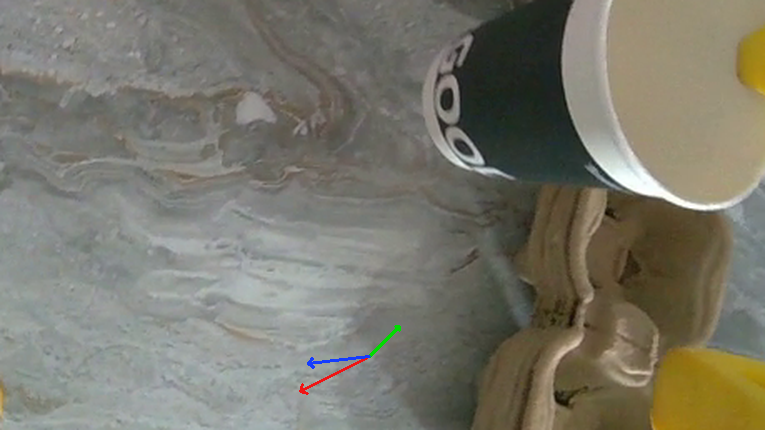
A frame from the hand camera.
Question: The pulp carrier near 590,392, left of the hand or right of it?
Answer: Right

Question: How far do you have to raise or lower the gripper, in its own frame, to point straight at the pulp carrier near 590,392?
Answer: Down: 7.4in

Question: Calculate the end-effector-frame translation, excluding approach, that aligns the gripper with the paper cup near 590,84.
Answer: Right: 3.1in, up: 0.2in

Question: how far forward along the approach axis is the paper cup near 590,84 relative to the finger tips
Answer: About 4.4in

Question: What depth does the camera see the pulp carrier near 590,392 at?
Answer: About 13.1in

